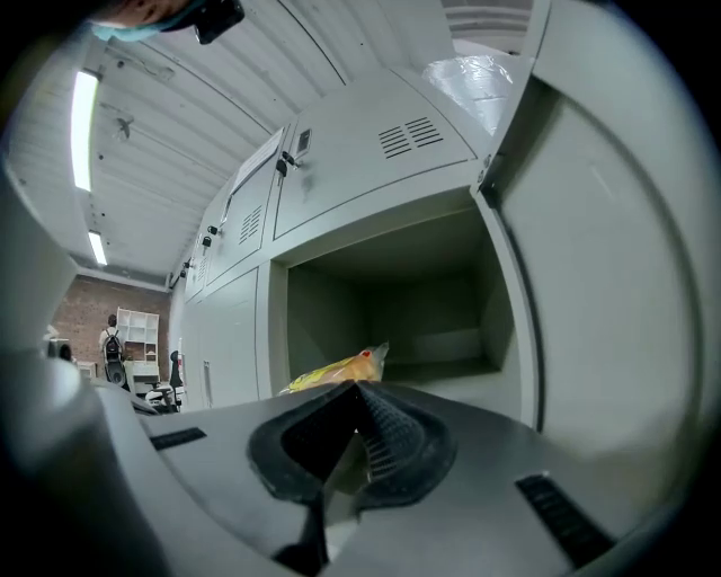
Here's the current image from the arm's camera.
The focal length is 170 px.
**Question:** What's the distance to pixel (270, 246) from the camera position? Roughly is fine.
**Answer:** The camera is 0.22 m from pixel (270, 246).

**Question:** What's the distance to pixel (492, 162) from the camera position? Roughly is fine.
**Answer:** The camera is 0.08 m from pixel (492, 162).

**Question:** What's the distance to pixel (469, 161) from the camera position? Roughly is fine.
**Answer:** The camera is 0.12 m from pixel (469, 161).

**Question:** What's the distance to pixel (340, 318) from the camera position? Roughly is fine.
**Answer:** The camera is 0.38 m from pixel (340, 318).

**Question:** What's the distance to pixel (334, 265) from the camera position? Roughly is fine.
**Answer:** The camera is 0.31 m from pixel (334, 265).

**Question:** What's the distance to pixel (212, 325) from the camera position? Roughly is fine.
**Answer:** The camera is 0.28 m from pixel (212, 325).

